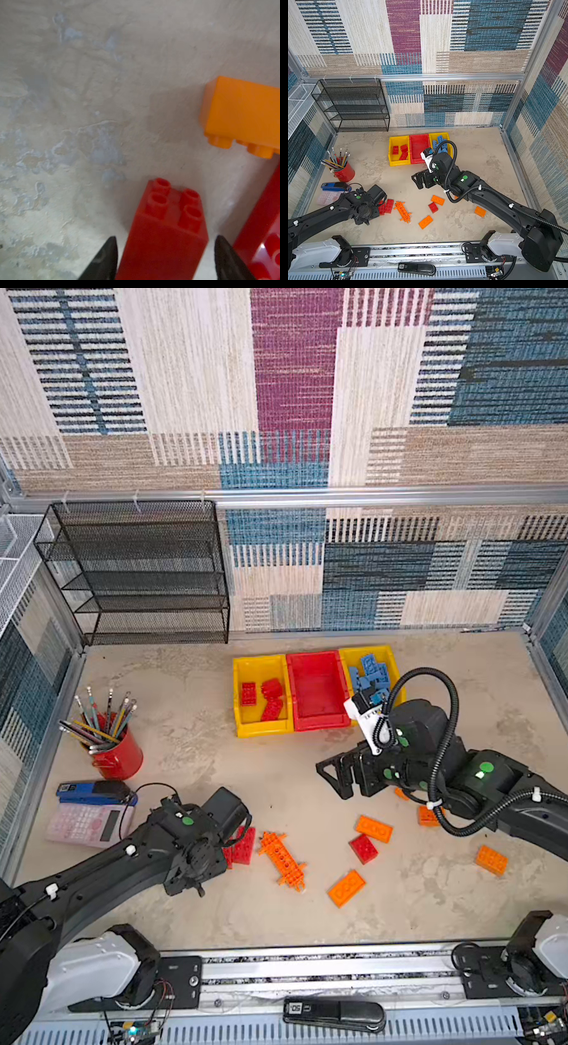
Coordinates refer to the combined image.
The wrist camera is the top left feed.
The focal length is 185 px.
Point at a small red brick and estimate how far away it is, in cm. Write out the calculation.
Pixel: (162, 253)
Edges: (130, 231), (201, 258)
Size in the image = sqrt((201 - 130)^2 + (258 - 231)^2) = 76 px
Actual size: about 3.2 cm
Distance from the camera = focal length * actual size / size in the image = 185 * 3.2 / 76 = 7.8 cm
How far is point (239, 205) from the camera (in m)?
0.103
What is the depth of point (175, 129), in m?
0.099
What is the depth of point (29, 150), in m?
0.108
